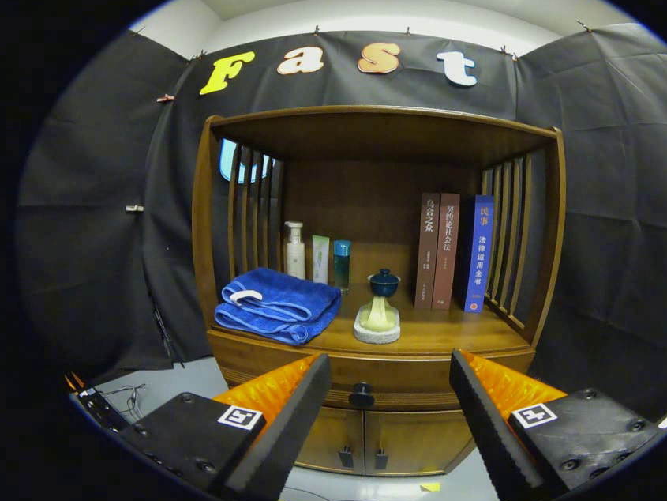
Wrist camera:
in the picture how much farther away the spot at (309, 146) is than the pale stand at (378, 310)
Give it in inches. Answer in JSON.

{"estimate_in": 4.7}

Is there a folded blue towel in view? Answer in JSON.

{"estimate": true}

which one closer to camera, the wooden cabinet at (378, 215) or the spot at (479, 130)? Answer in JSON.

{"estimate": "spot at (479, 130)"}

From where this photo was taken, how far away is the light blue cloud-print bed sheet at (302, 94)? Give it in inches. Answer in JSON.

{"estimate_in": null}

